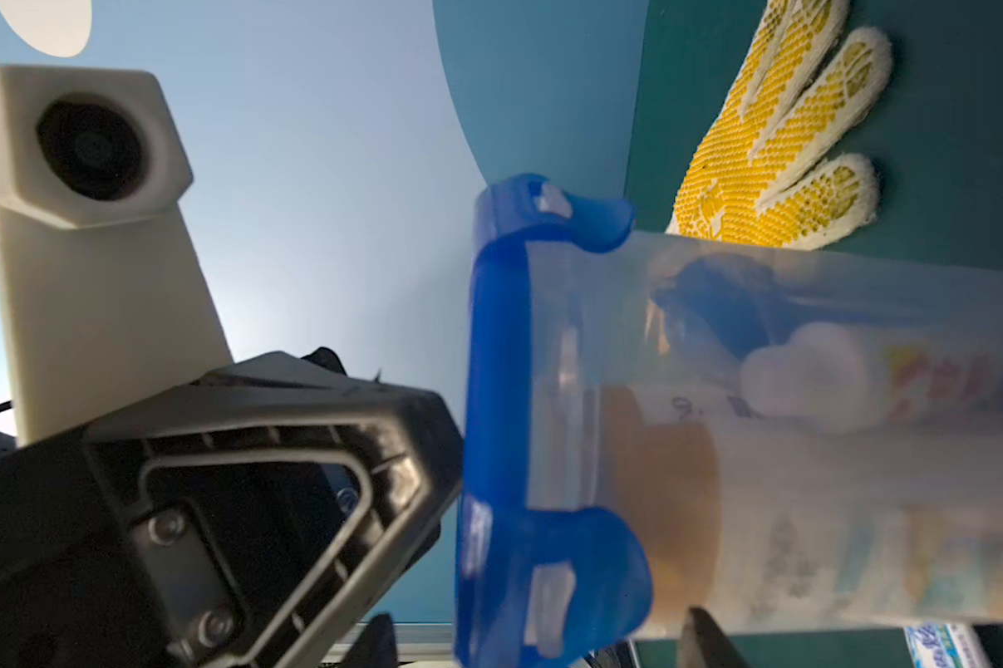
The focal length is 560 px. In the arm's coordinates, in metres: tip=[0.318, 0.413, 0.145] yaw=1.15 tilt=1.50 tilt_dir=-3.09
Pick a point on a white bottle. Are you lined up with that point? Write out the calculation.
White bottle: at (893, 523)
Spot straight below the gripper: (528, 652)
Gap right in the picture ≈ 0.023 m
Gap up in the picture ≈ 0.017 m
Picture right, in the arm's axes = (cos(yaw), sin(yaw)) = (cos(1.15), sin(1.15)) = (0.408, 0.913)
Picture up, in the arm's axes = (-sin(yaw), cos(yaw)) = (-0.913, 0.408)
Move = gap right × picture right + gap up × picture up = 0.023 × (0.408, 0.913) + 0.017 × (-0.913, 0.408) = (-0.006, 0.028) m
New position = tip + move = (0.318, 0.413) + (-0.006, 0.028) = (0.312, 0.441) m
Length of the move = √((-0.006)² + 0.028²) = 0.029 m
Lined up (within 0.02 m)? 0.029 ≥ 0.02, so no
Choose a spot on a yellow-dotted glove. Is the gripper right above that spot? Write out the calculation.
Yellow-dotted glove: at (789, 125)
Spot straight below the gripper: (528, 652)
Gap right in the picture ≈ -0.029 m (as if seen from straight overhead; perspective puts the point's pixel right of the landing spot)
Gap up in the picture ≈ 0.207 m
Picture right, in the arm's axes = (cos(yaw), sin(yaw)) = (cos(1.15), sin(1.15)) = (0.408, 0.913)
Picture up, in the arm's axes = (-sin(yaw), cos(yaw)) = (-0.913, 0.408)
Move = gap right × picture right + gap up × picture up = -0.029 × (0.408, 0.913) + 0.207 × (-0.913, 0.408) = (-0.201, 0.058) m
New position = tip + move = (0.318, 0.413) + (-0.201, 0.058) = (0.117, 0.471) m
Length of the move = √((-0.201)² + 0.058²) = 0.209 m
Lined up (within 0.02 m)? 0.209 ≥ 0.02, so no
